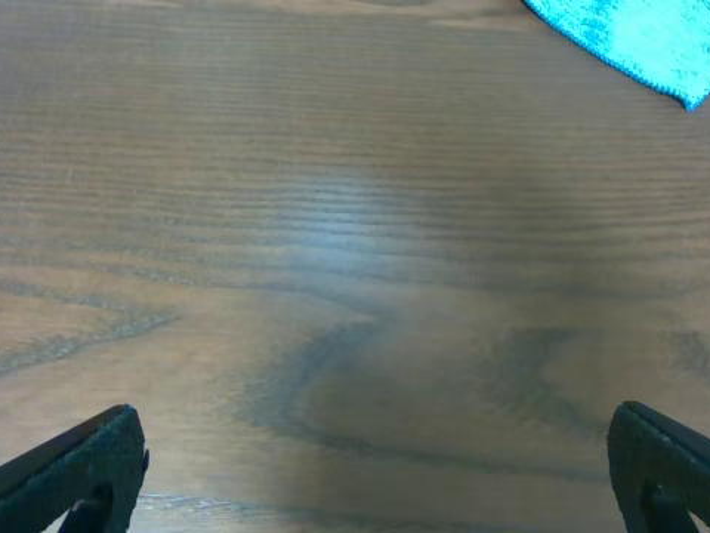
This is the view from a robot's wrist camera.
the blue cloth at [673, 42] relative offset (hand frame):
right by 17.7 cm, then up by 7.4 cm, then forward by 23.6 cm
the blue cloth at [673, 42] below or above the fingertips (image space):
above
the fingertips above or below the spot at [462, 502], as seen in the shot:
above
